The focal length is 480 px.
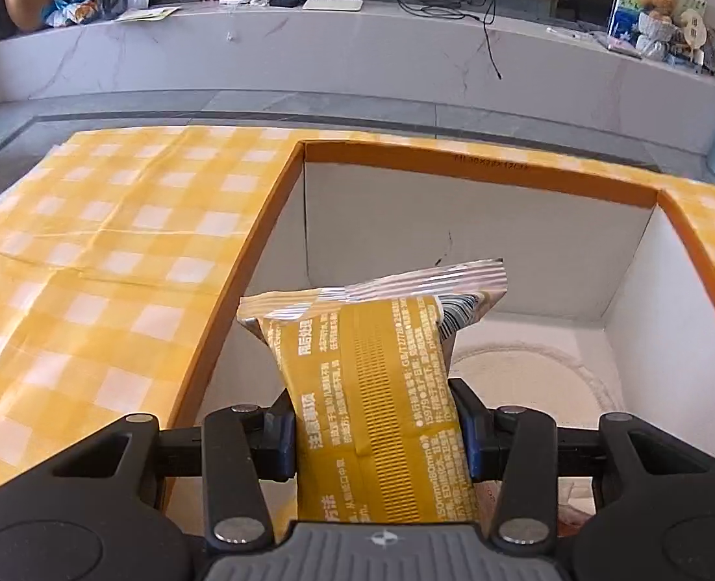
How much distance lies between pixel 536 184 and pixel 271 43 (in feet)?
4.943

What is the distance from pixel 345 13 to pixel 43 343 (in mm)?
1448

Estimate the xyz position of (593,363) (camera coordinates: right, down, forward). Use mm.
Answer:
(150, 47, 282)

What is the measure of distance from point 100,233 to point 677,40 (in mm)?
1933

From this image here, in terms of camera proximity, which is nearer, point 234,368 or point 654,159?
point 234,368

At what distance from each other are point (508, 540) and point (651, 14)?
1.931 metres

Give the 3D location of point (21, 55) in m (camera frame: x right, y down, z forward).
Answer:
(-1.461, -0.982, 1.532)

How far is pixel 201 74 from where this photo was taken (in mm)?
1579

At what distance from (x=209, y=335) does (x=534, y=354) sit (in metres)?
0.204

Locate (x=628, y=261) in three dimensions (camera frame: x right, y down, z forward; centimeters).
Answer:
(16.7, -1.7, 26.7)

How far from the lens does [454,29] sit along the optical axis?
1.374m

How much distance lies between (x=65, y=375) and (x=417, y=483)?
0.841ft

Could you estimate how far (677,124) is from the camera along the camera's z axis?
1.437 m

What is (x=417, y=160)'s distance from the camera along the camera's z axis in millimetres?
251

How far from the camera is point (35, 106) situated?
1.611m

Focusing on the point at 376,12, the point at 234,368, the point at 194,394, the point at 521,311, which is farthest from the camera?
the point at 376,12

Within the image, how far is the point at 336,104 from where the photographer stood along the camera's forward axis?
1.536 m

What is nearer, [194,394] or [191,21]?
[194,394]

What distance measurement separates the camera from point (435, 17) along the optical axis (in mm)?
1388

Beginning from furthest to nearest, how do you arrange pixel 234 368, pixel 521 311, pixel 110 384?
pixel 521 311, pixel 110 384, pixel 234 368

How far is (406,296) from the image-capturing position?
137 mm

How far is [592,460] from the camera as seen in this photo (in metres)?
0.089

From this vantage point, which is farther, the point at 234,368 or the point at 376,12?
the point at 376,12
